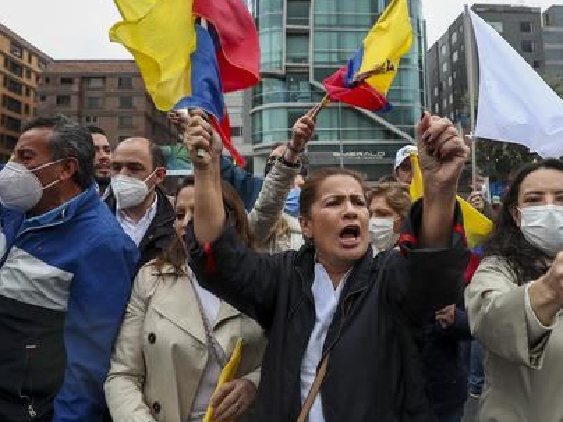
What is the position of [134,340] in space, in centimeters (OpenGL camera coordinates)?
(-61, -54, -232)

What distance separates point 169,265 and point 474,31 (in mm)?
2844

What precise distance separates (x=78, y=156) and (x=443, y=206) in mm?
1831

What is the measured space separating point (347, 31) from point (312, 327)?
42.7 meters

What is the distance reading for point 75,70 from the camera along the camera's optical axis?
7230 centimetres

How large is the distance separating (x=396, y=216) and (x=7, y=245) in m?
2.26

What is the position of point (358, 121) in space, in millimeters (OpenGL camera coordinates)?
(6007, 6888, -41551)

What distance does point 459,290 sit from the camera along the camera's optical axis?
5.30 feet

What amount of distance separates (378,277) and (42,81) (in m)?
78.9

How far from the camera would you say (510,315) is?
1.57 meters

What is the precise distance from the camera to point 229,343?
2.23 m

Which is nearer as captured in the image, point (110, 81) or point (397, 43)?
point (397, 43)

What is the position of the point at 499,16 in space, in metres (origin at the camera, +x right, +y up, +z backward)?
(28.77, 25.73, -69.68)

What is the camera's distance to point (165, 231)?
3.10 meters

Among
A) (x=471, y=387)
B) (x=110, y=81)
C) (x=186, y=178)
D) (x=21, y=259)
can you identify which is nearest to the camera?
(x=21, y=259)

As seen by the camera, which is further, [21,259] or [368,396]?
[21,259]

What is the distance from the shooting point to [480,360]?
585 centimetres

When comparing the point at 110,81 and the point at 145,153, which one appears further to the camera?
the point at 110,81

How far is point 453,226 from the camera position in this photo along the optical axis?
1.59 meters

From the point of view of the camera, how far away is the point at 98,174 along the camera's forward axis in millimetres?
4363

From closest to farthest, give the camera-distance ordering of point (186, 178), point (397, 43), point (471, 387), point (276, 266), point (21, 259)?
1. point (276, 266)
2. point (21, 259)
3. point (186, 178)
4. point (397, 43)
5. point (471, 387)

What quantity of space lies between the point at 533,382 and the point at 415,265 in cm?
63

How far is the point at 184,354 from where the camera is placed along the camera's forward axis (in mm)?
2218
